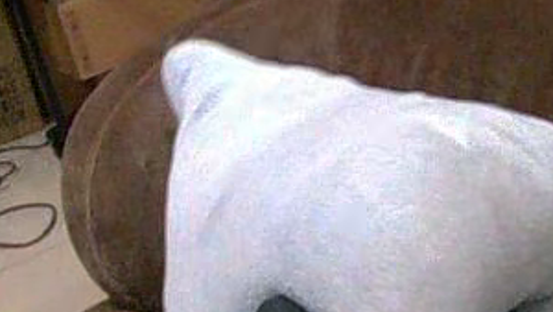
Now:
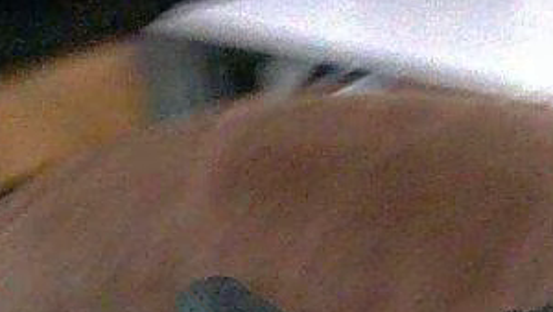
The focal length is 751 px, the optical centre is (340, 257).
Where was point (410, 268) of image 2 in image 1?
[512, 64]
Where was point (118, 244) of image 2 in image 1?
hidden
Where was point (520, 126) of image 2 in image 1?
out of view
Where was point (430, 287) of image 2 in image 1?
[529, 77]
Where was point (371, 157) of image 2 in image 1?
out of view
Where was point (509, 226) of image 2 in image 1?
out of view
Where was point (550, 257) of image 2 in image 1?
out of view
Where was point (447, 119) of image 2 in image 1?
out of view
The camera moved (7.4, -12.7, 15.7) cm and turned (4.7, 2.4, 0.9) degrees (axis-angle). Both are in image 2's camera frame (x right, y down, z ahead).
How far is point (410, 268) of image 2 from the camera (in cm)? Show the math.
In image 1: (512, 64)
Lens distortion: small
With the camera's turn undone = (512, 64) rotated by (-4.7, -2.4, -0.9) degrees = (474, 127)
Parallax in y = 127 − 268 = -141 px
Pixels from centre = 127 − 257 = -130 px
Depth = (focal length × move down − pixels from centre × move ahead) ÷ parallax = (751 × (-12.7) − (-130) × 15.7) ÷ (-141) = (-9537.7 − (-2041)) ÷ (-141) = -7496.7 ÷ (-141) = 53.2 cm
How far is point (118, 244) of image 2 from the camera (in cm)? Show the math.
In image 1: hidden, so can't triangulate
Depth ≈ 64.7 cm
